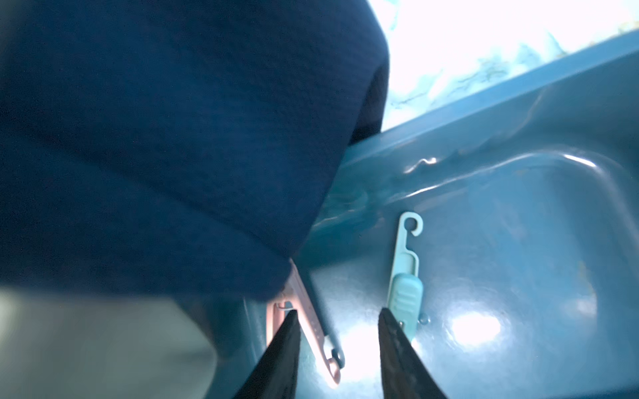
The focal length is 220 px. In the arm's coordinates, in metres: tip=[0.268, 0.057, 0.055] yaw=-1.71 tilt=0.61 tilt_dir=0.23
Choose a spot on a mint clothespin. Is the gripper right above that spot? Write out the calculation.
Mint clothespin: pixel (404, 276)
Going straight down, the gripper lands at: (349, 292)
Offset right in the picture ≈ 0.030 m
Offset up in the picture ≈ 0.014 m
Picture right, in the arm's axes = (cos(yaw), sin(yaw)) = (cos(-1.71), sin(-1.71)) = (-0.139, -0.990)
Picture up, in the arm's axes = (-sin(yaw), cos(yaw)) = (0.990, -0.139)
Move = offset right × picture right + offset up × picture up = 0.030 × (-0.139, -0.990) + 0.014 × (0.990, -0.139) = (0.010, -0.032) m
Goal = tip + move = (0.268, 0.057) + (0.010, -0.032) = (0.278, 0.025) m
Distance to move = √(0.010² + (-0.032)²) = 0.034 m
Lined up (within 0.02 m)? 0.034 ≥ 0.02, so no
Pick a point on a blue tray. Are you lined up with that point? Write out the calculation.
Blue tray: pixel (518, 276)
Going straight down, the gripper lands at: (349, 292)
Offset right in the picture ≈ 0.088 m
Offset up in the picture ≈ 0.013 m
Picture right, in the arm's axes = (cos(yaw), sin(yaw)) = (cos(-1.71), sin(-1.71)) = (-0.139, -0.990)
Picture up, in the arm's axes = (-sin(yaw), cos(yaw)) = (0.990, -0.139)
Move = offset right × picture right + offset up × picture up = 0.088 × (-0.139, -0.990) + 0.013 × (0.990, -0.139) = (0.001, -0.089) m
Goal = tip + move = (0.268, 0.057) + (0.001, -0.089) = (0.269, -0.032) m
Distance to move = √(0.001² + (-0.089)²) = 0.089 m
Lined up (within 0.02 m)? 0.089 ≥ 0.02, so no
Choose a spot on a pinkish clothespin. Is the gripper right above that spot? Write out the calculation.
Pinkish clothespin: pixel (311, 328)
Going straight down, the gripper lands at: (349, 292)
Offset right in the picture ≈ -0.018 m
Offset up in the picture ≈ -0.015 m
Picture right, in the arm's axes = (cos(yaw), sin(yaw)) = (cos(-1.71), sin(-1.71)) = (-0.139, -0.990)
Picture up, in the arm's axes = (-sin(yaw), cos(yaw)) = (0.990, -0.139)
Move = offset right × picture right + offset up × picture up = -0.018 × (-0.139, -0.990) + (-0.015) × (0.990, -0.139) = (-0.012, 0.020) m
Goal = tip + move = (0.268, 0.057) + (-0.012, 0.020) = (0.256, 0.077) m
Distance to move = √((-0.012)² + 0.020²) = 0.023 m
Lined up (within 0.02 m)? 0.023 ≥ 0.02, so no
